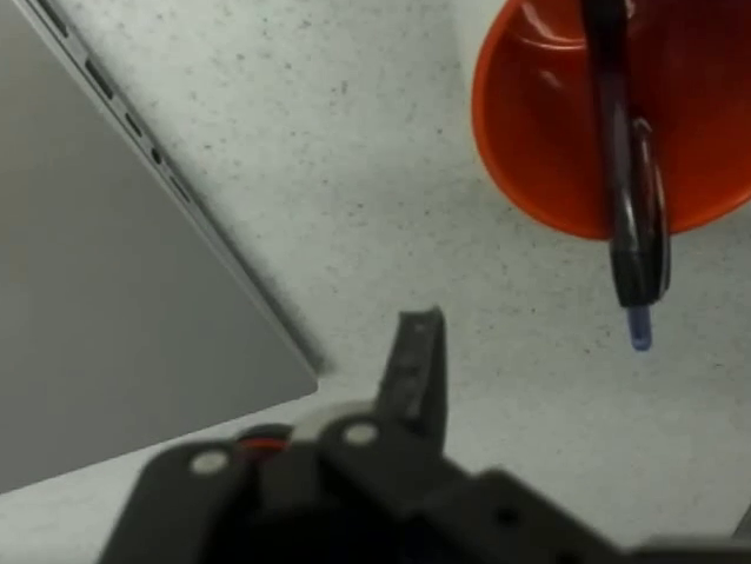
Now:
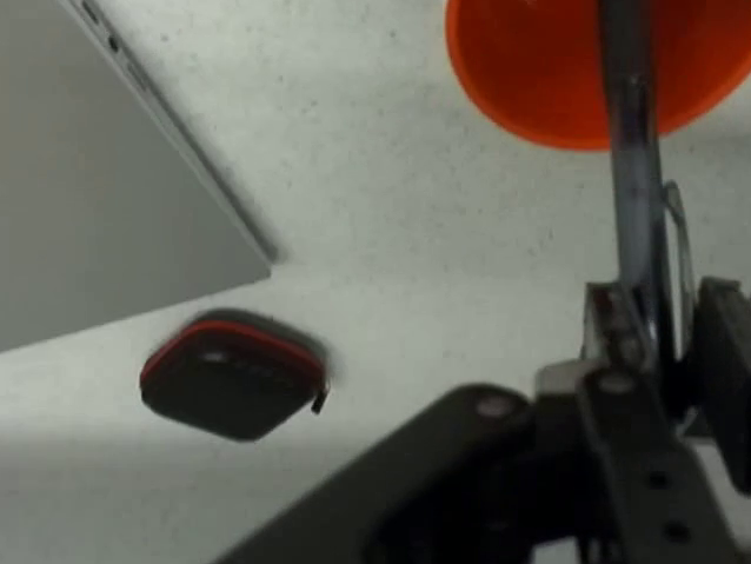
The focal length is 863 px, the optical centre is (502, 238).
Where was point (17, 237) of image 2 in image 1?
[54, 358]
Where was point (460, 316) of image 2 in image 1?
[514, 422]
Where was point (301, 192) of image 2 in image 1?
[347, 298]
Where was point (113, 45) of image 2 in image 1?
[156, 156]
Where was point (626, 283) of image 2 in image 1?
moved
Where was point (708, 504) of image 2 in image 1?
on the gripper
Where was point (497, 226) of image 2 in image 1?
[551, 325]
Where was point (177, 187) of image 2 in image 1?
[219, 299]
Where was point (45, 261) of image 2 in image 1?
[83, 383]
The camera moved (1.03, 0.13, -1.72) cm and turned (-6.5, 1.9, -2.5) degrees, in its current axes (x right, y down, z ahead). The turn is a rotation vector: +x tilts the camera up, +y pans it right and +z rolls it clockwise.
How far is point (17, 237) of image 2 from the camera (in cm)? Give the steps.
Same point in image 1: (54, 358)
Lens distortion: small
Corrected for the turn = (54, 358) rotated by (6.5, -1.9, 2.5) degrees = (18, 240)
Shift in y = 240 − 237 = 3 px, too small to triangulate
Estimated depth ≈ 34.2 cm
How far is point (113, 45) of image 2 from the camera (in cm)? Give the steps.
Same point in image 1: (156, 156)
Lens distortion: small
Corrected for the turn = (156, 156) rotated by (6.5, -1.9, 2.5) degrees = (122, 38)
Shift in x = 122 − 113 = 9 px, too small to triangulate
Estimated depth ≈ 29.7 cm
